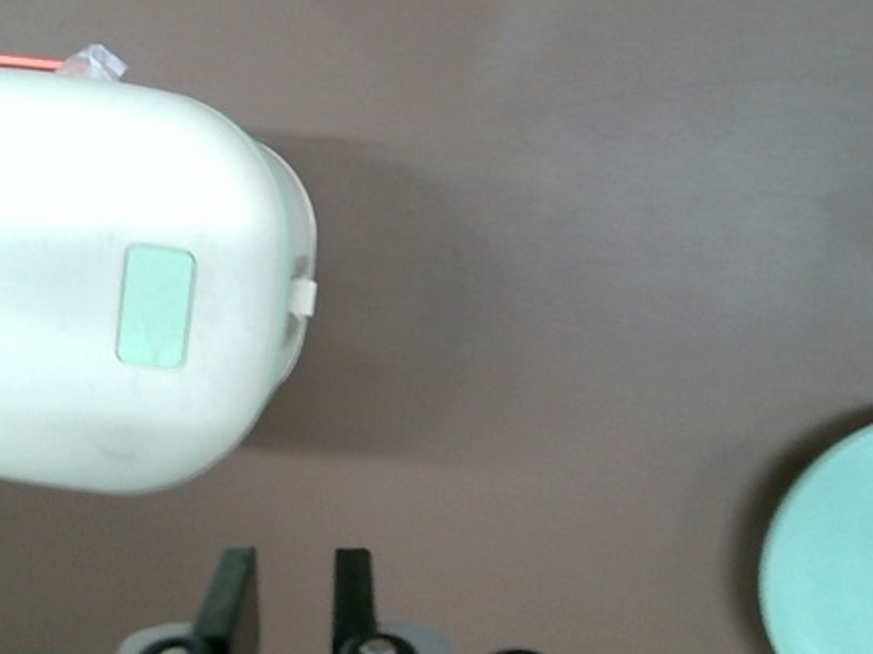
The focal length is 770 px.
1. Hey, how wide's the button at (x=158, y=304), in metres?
0.026
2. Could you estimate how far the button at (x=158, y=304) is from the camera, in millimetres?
278
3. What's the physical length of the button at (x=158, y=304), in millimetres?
44
